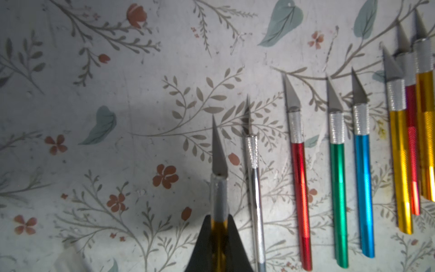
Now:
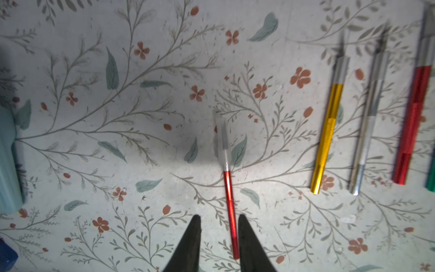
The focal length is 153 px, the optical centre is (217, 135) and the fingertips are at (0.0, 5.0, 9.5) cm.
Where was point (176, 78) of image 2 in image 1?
out of view
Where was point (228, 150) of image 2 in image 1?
out of view
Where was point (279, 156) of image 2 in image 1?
out of view
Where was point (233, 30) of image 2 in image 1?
[55, 135]
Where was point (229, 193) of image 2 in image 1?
out of view
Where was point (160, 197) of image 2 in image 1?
out of view
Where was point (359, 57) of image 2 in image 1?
[228, 140]
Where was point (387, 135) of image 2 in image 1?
[283, 217]
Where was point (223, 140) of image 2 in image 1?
out of view
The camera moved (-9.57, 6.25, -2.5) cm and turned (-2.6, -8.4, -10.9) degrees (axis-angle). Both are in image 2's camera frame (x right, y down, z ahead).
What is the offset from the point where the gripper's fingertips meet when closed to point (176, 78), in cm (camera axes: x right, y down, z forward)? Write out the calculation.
Same point in image 1: out of view, so can't triangulate
Estimated depth ≈ 14.1 cm
Right of the camera ≈ -3.7 cm
Down from the camera ≈ -4.9 cm
From the fingertips = (right, down, depth) − fingertips = (-3.7, -4.9, 14.1) − (0.0, 5.0, 9.5) = (-3.7, -9.9, 4.6) cm
Is that point where the fingertips would close? no
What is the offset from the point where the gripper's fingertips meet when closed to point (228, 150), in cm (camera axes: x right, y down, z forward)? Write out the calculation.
Same point in image 1: out of view, so can't triangulate
Estimated depth ≈ 14.2 cm
Right of the camera = (x − centre x) × depth ÷ focal length = (228 − 217) × 14.2 ÷ 153 = 1.0 cm
Down from the camera = (y − centre y) × depth ÷ focal length = (150 − 135) × 14.2 ÷ 153 = 1.4 cm
From the fingertips = (right, down, depth) − fingertips = (1.0, 1.4, 14.2) − (0.0, 5.0, 9.5) = (1.0, -3.6, 4.7) cm
Is that point where the fingertips would close? no
